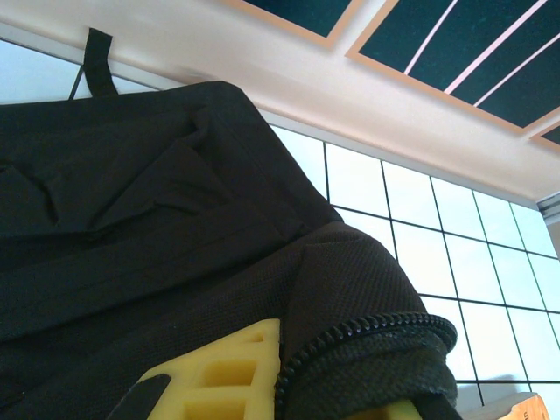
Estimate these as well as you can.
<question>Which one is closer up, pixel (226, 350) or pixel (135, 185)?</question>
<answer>pixel (226, 350)</answer>
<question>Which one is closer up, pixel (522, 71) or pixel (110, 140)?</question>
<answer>pixel (110, 140)</answer>
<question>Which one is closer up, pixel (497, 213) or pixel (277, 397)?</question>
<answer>pixel (277, 397)</answer>
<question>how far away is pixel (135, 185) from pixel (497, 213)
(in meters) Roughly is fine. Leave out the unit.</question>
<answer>0.59</answer>
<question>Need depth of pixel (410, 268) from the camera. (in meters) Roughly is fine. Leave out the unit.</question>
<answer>0.45</answer>
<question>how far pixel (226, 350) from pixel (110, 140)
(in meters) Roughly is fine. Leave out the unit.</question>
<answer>0.31</answer>
